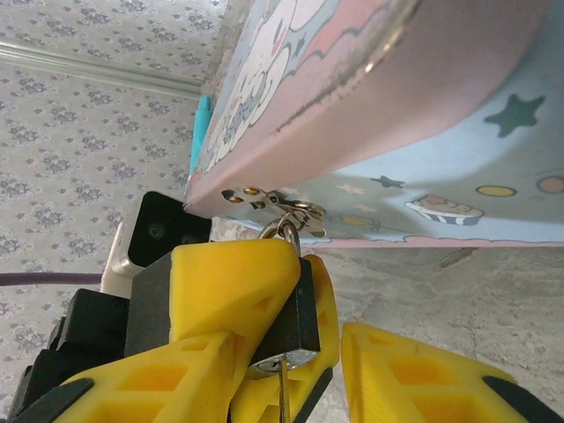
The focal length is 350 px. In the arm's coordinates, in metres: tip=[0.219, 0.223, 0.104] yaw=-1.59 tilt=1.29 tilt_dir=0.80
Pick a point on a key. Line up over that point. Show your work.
Key: at (282, 397)
Going straight down, the gripper lands at: (287, 342)
Error right in the image: about -0.008 m
Error up in the image: about -0.015 m
Image right, in the arm's axes = (cos(yaw), sin(yaw)) = (cos(-1.59), sin(-1.59)) = (-0.019, -1.000)
Image up, in the arm's axes = (-sin(yaw), cos(yaw)) = (1.000, -0.019)
Move = error right * image right + error up * image up = -0.008 * (-0.019, -1.000) + (-0.015) * (1.000, -0.019) = (-0.015, 0.008) m
Target = tip + move = (0.219, 0.223) + (-0.015, 0.008) = (0.204, 0.231) m
Length of the move = sqrt((-0.015)^2 + 0.008^2) = 0.017 m
Lined up already (within 0.02 m)? 0.017 < 0.02, so yes
